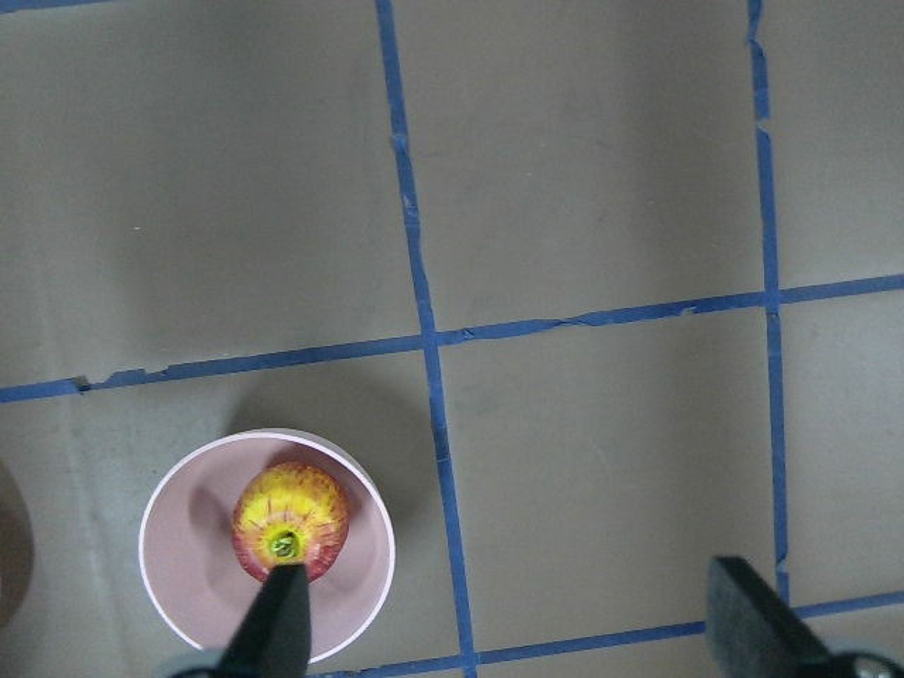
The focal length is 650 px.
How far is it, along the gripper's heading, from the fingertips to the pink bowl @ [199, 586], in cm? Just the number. 24.8
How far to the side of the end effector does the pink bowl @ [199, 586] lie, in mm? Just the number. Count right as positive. -177
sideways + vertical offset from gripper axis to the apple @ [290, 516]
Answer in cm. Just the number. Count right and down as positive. (-11.0, 6.7)
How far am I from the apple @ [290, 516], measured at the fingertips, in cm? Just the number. 25.5
